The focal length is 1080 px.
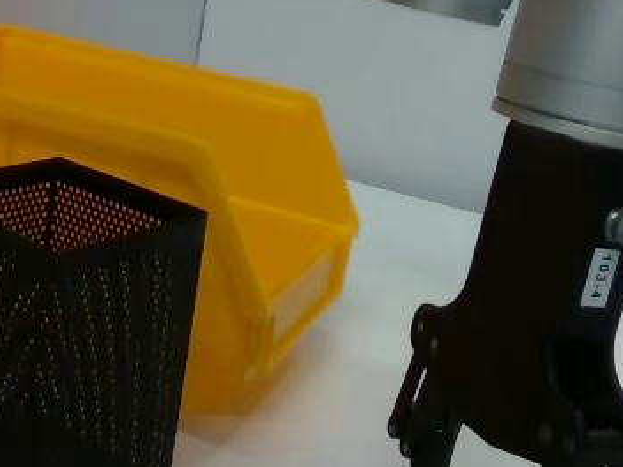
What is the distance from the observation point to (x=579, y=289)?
287mm

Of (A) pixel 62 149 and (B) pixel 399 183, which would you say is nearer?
(A) pixel 62 149

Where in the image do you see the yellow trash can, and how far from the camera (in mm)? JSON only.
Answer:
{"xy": [96, 156], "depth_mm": 421}

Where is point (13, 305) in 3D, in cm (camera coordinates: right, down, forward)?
(-8.6, 2.1, 31.0)

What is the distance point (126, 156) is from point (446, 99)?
0.469 metres

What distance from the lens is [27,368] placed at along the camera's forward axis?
0.312 meters

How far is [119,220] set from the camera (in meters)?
0.377

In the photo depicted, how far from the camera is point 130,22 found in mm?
757

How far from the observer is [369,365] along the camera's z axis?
0.533 meters

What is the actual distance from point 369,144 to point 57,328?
580 millimetres

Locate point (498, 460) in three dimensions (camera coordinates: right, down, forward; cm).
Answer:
(7.8, 9.5, 46.9)

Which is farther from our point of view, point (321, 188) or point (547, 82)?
point (321, 188)

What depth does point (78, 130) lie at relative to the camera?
415 mm

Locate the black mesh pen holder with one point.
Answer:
(41,421)

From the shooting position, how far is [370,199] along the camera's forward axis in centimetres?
81.5

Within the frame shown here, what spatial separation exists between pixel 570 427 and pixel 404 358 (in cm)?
26.4

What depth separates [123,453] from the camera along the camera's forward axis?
35.6 cm

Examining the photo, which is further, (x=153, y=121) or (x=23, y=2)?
(x=23, y=2)

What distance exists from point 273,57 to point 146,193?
51.6 cm
